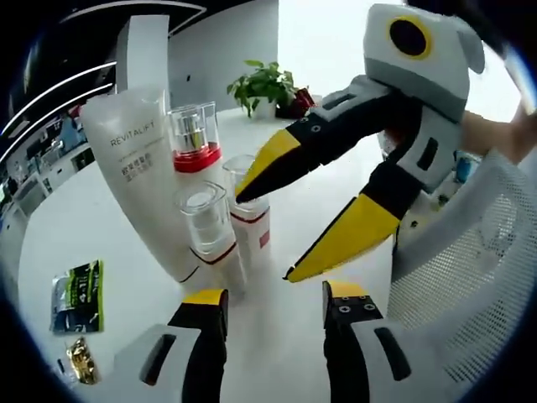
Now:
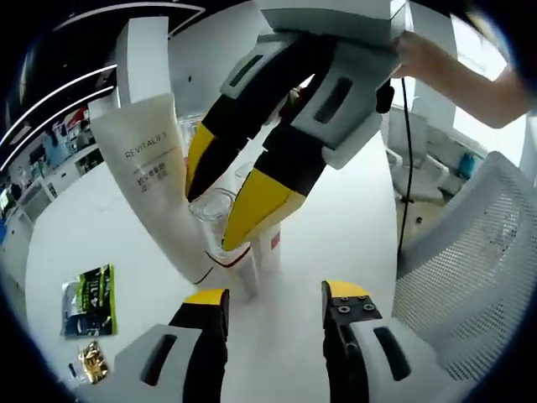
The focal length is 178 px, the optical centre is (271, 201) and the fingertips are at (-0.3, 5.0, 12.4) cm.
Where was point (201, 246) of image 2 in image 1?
[186, 241]
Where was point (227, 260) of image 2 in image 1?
[211, 257]
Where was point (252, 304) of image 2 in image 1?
[242, 303]
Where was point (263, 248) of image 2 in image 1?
[252, 245]
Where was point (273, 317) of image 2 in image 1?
[264, 317]
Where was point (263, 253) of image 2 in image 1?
[252, 250]
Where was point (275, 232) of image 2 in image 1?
[264, 230]
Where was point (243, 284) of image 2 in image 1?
[229, 282]
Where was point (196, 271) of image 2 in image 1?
[182, 269]
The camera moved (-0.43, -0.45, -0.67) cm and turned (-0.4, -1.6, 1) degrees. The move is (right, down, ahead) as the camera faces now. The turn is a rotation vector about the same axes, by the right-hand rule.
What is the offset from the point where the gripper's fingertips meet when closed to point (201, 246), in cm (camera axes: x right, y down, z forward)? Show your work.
Same point in image 1: (186, 241)
Lens distortion: small
Without the rotation = (186, 241) rotated by (0.4, 1.6, -1) degrees = (193, 241)
Shift in x = 193 − 201 = -8 px, too small to triangulate
Depth ≈ 13.6 cm
Right of the camera ≈ -5.8 cm
Down from the camera ≈ 3.7 cm
Offset = (right, down, depth) − fingertips = (-5.8, 3.7, 13.6) − (-0.3, 5.0, 12.4) = (-5.5, -1.3, 1.2) cm
Between the fingers? no
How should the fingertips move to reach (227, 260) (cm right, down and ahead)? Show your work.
Same point in image 1: (211, 257)
Lens distortion: small
Without the rotation = (211, 257) rotated by (0.4, 1.6, -1) degrees = (218, 256)
Shift in x = 218 − 227 = -9 px, too small to triangulate
Depth ≈ 11.8 cm
Right of the camera ≈ -3.1 cm
Down from the camera ≈ 4.2 cm
Offset = (right, down, depth) − fingertips = (-3.1, 4.2, 11.8) − (-0.3, 5.0, 12.4) = (-2.8, -0.8, -0.6) cm
Between the fingers? maybe
